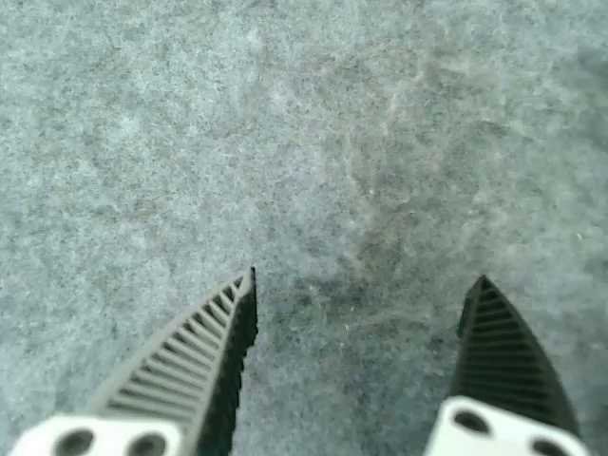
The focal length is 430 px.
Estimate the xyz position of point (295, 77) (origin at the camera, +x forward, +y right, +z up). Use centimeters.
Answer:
(17.0, -0.3, 6.1)

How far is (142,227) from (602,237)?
16.4cm

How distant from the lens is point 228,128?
6.61 inches

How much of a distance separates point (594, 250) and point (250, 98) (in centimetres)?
13.5

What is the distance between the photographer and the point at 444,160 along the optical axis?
0.159 metres

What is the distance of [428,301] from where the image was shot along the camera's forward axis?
0.150 metres

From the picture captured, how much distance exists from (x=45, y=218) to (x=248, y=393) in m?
0.103

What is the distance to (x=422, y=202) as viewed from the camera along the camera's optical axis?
0.513 feet

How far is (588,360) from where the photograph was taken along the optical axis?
13.9cm

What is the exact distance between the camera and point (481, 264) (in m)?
0.151

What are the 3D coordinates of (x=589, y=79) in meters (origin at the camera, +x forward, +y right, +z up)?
(0.160, 0.107, 0.057)

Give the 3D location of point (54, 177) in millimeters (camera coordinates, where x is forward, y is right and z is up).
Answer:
(170, -98, 21)

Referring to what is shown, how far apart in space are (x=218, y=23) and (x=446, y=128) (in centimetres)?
10.1

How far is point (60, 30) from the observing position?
18.1 cm

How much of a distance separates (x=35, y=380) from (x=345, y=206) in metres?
0.130

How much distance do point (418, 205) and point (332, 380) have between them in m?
0.069

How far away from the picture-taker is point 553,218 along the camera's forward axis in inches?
5.97

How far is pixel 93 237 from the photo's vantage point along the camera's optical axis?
0.164m
